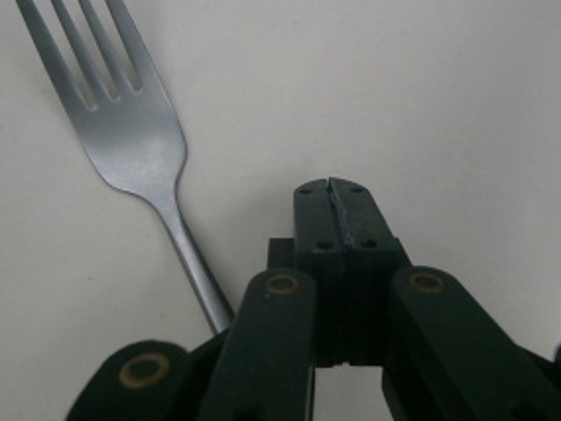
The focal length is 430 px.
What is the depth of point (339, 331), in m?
0.078
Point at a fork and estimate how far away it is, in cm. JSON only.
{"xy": [126, 134], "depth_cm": 10.8}
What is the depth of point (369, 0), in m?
0.134
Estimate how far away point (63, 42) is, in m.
0.110
